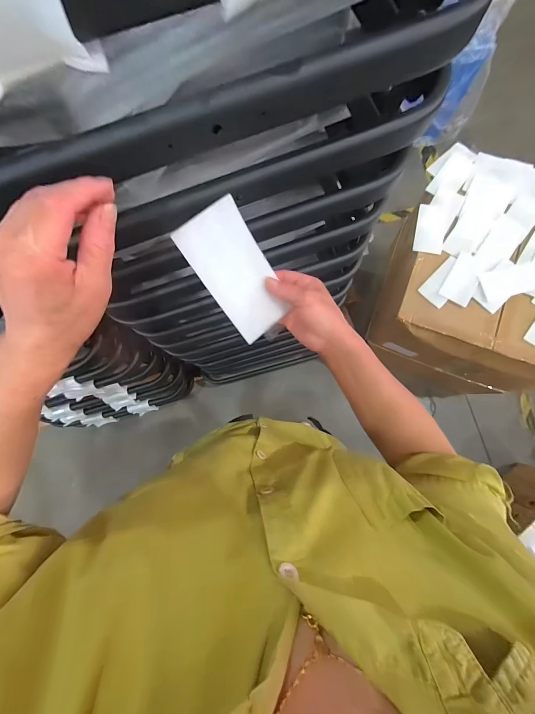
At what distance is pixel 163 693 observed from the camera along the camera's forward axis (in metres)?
0.128

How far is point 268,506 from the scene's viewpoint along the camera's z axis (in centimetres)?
21.9

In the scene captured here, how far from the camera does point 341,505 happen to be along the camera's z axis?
217mm

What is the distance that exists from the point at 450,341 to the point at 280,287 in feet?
2.294

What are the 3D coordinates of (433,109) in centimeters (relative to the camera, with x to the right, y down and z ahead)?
(17.6, -26.2, 30.0)

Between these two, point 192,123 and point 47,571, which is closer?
point 47,571

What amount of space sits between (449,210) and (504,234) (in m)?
0.165

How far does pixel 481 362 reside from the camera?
2.862 feet

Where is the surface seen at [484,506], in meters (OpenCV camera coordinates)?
(0.190, 0.131, 0.248)

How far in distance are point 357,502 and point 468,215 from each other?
97.8cm

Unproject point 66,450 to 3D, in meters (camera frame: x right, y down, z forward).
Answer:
(-0.920, 0.428, 1.294)

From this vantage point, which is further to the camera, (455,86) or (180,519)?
(455,86)

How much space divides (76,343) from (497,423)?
1.643 m

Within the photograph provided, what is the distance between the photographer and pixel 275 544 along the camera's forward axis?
0.609 ft

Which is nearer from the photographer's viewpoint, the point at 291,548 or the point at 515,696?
the point at 515,696

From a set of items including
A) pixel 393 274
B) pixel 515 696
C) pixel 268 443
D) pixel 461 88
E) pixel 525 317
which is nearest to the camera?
pixel 515 696

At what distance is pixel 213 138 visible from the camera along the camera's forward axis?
231mm

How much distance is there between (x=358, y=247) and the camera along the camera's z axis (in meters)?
0.547

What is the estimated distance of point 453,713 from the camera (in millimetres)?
118

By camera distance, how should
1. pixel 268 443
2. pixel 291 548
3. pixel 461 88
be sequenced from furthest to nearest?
pixel 461 88 > pixel 268 443 > pixel 291 548

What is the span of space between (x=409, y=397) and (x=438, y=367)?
2.917ft

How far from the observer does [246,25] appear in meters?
0.308

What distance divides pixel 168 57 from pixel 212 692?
52.6 centimetres
